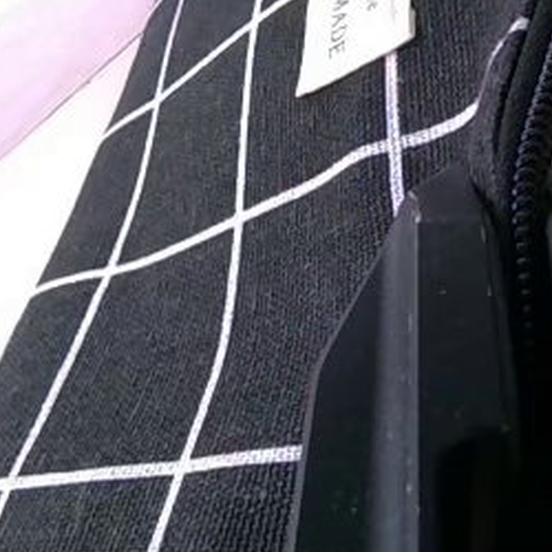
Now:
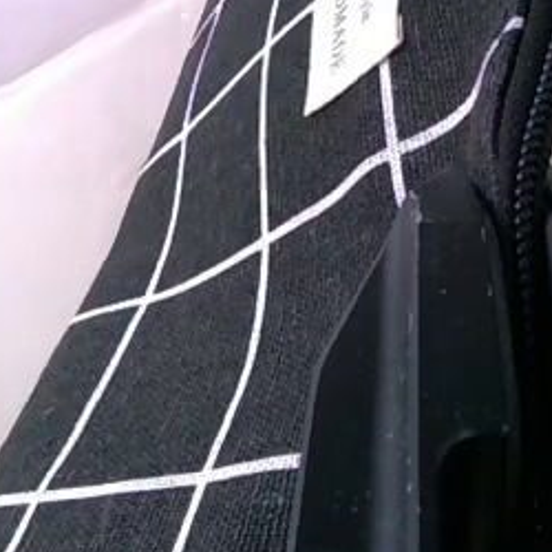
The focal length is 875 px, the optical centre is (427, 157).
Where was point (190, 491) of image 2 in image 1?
moved
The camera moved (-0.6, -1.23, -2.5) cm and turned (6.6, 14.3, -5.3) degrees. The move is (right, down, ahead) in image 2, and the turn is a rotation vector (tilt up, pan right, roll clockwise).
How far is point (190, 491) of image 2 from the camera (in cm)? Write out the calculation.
Same point in image 1: it moved, so can't triangulate
Depth by eye ≈ 11.3 cm
